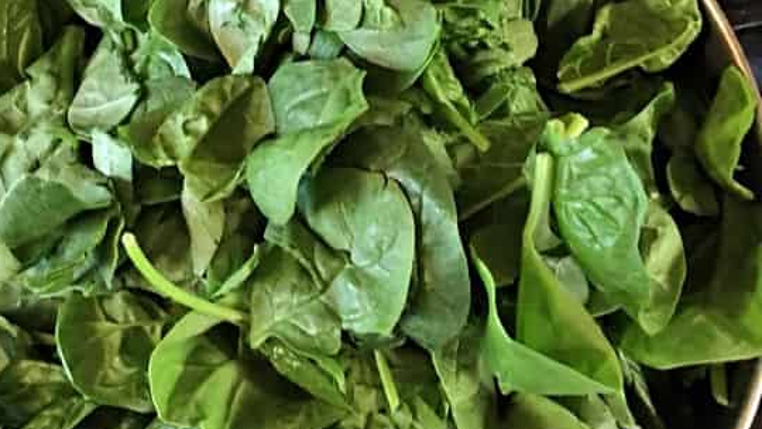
the spot at pixel column 735, row 329–the spinach leaf seen at column 555, row 302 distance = 0.07 meters.
the spinach leaf seen at column 555, row 302 observed depth = 0.64 meters.
camera range to the spot at pixel column 479, row 123 = 0.68 meters.
true distance the spot at pixel column 479, row 123 to the spot at pixel column 425, row 168 = 0.04 meters.
the spot at pixel column 735, row 329 observed depth = 0.67 meters.
the spot at pixel column 425, row 168 distance to camera = 0.65 meters.
the spot at pixel column 488, row 363 distance from viewpoint = 0.66 meters.
